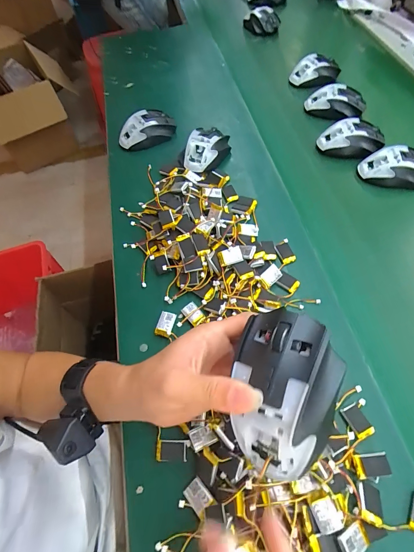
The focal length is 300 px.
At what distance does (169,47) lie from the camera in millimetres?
719

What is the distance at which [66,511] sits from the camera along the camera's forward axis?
0.325 m

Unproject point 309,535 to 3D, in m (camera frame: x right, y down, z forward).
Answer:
(0.090, 0.229, 0.268)

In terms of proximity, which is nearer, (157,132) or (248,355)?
(248,355)

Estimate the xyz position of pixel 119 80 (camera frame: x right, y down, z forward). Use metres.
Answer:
(-0.219, -0.490, 0.738)

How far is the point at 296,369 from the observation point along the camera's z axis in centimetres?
19.8

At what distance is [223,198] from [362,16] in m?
0.754

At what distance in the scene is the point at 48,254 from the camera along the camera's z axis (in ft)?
3.504

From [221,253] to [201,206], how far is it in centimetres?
11.2

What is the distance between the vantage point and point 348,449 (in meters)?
0.312

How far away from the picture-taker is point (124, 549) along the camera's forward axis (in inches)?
14.78

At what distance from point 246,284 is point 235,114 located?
1.360 feet

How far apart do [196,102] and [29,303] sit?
1.032 meters

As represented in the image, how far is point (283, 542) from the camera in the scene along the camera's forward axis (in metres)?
0.194

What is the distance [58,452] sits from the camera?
0.255 m

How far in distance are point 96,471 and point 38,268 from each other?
3.000 ft

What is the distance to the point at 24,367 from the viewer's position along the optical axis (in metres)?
0.359

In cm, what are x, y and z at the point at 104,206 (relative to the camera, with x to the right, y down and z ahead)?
(-57.2, -38.9, 165.1)

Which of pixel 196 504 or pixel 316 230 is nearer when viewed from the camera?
pixel 196 504

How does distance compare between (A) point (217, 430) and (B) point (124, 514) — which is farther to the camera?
(B) point (124, 514)

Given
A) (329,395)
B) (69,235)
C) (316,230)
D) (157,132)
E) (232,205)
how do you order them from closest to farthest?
1. (329,395)
2. (232,205)
3. (157,132)
4. (316,230)
5. (69,235)

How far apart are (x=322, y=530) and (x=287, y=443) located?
5.91 inches

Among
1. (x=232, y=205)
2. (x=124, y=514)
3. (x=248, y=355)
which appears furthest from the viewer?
(x=232, y=205)
